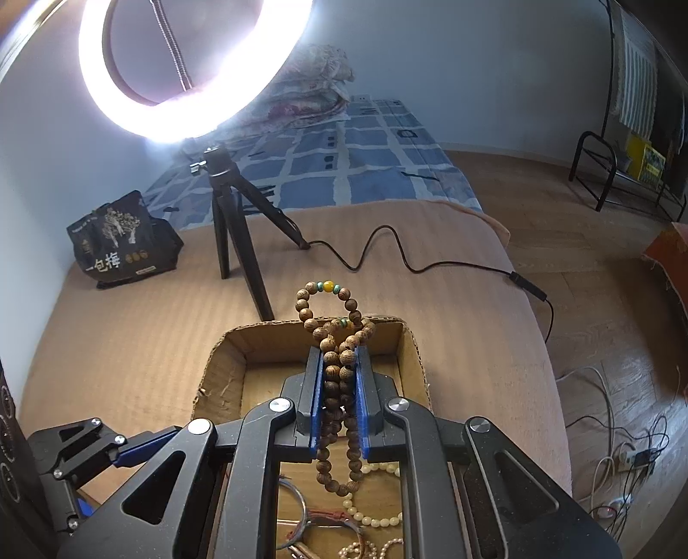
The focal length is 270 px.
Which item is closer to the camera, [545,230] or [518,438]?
[518,438]

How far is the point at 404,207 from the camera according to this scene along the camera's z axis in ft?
1.348

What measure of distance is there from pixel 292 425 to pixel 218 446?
24 millimetres

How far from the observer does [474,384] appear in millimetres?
224

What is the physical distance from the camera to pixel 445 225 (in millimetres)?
376

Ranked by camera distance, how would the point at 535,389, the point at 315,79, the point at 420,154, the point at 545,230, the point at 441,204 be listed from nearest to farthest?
the point at 535,389 < the point at 441,204 < the point at 420,154 < the point at 315,79 < the point at 545,230

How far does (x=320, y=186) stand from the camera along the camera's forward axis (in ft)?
1.685

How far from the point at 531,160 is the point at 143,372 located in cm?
199.8

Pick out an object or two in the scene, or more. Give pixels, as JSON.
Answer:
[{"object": "long wooden bead strand", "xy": [340, 374]}, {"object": "wooden floor", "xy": [602, 301]}]

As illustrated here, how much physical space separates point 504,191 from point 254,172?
1.075 metres

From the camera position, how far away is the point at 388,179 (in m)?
0.499

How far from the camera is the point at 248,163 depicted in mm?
672

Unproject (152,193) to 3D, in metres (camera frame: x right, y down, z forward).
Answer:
(-0.650, -0.323, 0.714)

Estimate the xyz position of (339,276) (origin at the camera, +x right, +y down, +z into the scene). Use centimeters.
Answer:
(0.1, -1.2, 33.3)

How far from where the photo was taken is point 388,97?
1.133 meters

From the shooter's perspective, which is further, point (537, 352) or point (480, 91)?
point (480, 91)

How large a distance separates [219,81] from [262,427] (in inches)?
8.61

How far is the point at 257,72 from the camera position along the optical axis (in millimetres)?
134
